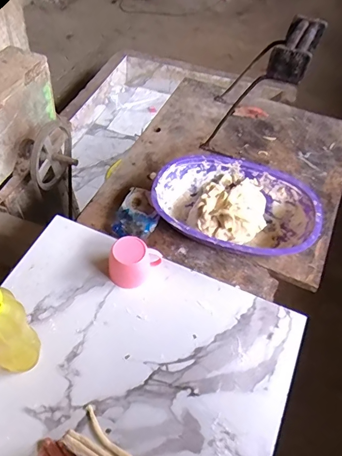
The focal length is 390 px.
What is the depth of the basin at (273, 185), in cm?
75.6
